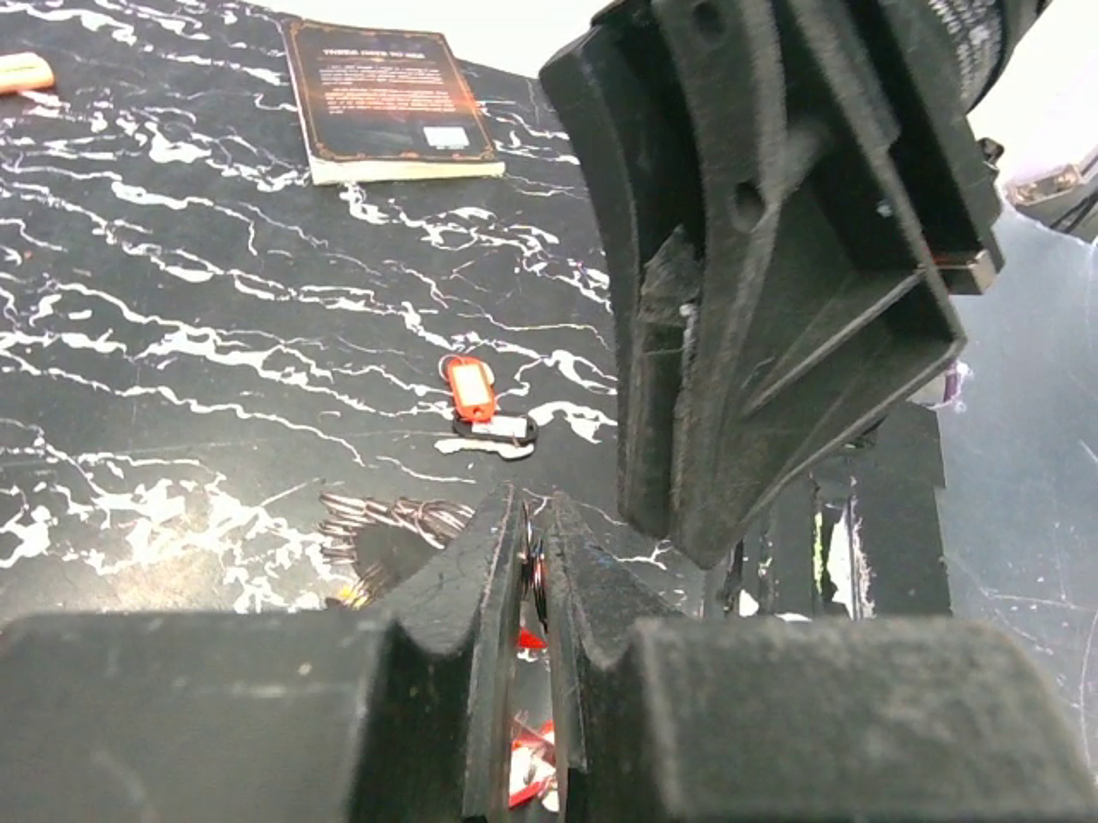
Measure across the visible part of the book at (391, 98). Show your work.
Real size ≈ 14.3 cm
Edges: (297, 103), (472, 94)
Size in pixels = sqrt((472 - 297)^2 + (103 - 94)^2) = 175 px
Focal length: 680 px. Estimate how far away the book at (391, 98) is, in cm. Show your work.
Depth = focal length * real size / size in pixels = 680 * 14.3 / 175 = 55.6 cm
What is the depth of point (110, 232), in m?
0.42
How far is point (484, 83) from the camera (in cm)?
60.4
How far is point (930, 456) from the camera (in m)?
0.42
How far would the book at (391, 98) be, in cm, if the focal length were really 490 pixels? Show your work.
Depth = focal length * real size / size in pixels = 490 * 14.3 / 175 = 40.0 cm
